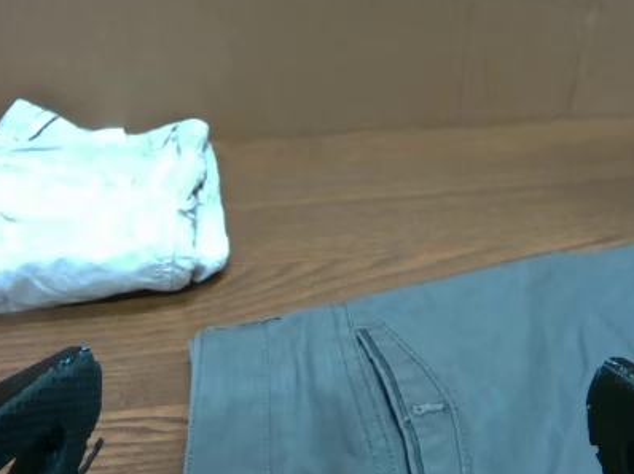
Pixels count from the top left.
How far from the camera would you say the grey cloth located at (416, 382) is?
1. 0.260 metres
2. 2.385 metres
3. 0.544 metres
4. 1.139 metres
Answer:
1
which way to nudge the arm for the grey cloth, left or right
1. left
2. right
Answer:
2
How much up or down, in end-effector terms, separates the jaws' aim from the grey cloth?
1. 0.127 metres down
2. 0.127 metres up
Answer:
1
